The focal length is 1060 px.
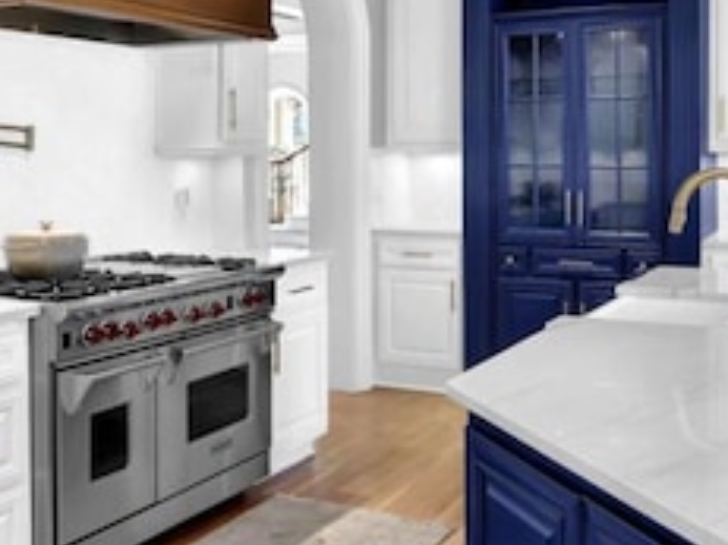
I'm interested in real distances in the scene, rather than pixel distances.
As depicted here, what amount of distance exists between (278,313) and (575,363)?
2350 mm

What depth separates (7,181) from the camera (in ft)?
12.1

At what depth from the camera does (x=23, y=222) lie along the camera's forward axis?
12.4 feet

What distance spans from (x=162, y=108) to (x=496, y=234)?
6.98 ft

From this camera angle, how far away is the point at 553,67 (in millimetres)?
5504

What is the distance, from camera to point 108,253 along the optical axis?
4.19 metres

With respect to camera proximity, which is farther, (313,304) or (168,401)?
(313,304)

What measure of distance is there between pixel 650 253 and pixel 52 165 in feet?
9.77

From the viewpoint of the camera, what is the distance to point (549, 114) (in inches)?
218

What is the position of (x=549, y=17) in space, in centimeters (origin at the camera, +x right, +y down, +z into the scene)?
(97, -134, 543)

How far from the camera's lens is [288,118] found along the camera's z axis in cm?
1208

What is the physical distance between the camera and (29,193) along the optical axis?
149 inches

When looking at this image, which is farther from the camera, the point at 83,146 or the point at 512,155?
the point at 512,155

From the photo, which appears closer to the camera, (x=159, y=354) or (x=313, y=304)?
(x=159, y=354)

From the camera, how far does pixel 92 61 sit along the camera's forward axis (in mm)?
3973

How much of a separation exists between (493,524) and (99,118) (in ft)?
8.66

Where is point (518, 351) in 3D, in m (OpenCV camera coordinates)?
(0.32, 0.16, 2.21)

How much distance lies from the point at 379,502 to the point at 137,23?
6.58ft

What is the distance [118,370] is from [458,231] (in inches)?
115

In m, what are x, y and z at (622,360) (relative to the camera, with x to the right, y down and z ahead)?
(0.51, 0.17, 2.10)

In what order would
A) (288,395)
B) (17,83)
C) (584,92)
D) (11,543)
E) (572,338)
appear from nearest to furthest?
(572,338) < (11,543) < (17,83) < (288,395) < (584,92)

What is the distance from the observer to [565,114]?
5.49 m

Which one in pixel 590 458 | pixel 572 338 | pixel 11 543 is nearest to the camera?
pixel 590 458
